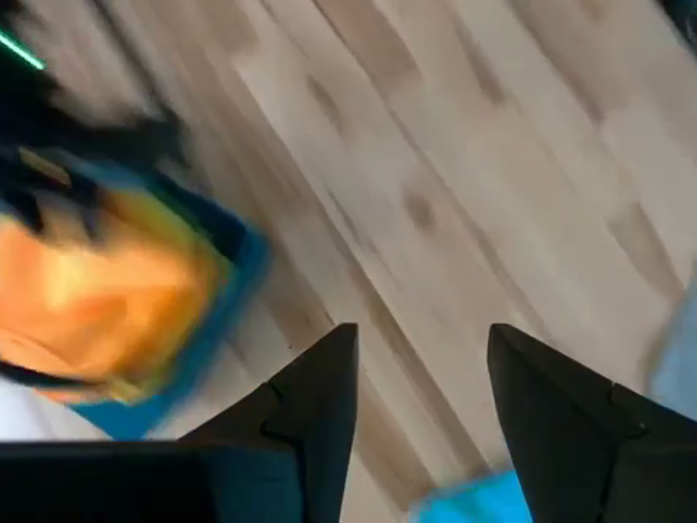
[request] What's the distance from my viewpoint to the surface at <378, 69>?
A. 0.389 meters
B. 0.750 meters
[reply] A. 0.389 meters
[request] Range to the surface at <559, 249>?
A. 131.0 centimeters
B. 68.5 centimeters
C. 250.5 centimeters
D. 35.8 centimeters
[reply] D. 35.8 centimeters
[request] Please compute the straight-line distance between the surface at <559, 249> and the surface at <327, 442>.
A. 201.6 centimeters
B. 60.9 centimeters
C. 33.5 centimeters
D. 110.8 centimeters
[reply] C. 33.5 centimeters
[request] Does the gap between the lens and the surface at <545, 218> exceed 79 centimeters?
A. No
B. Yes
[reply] A. No
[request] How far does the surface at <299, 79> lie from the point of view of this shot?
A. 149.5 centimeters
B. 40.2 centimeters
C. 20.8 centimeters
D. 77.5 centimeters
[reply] B. 40.2 centimeters
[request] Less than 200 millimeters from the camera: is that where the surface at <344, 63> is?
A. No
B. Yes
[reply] A. No
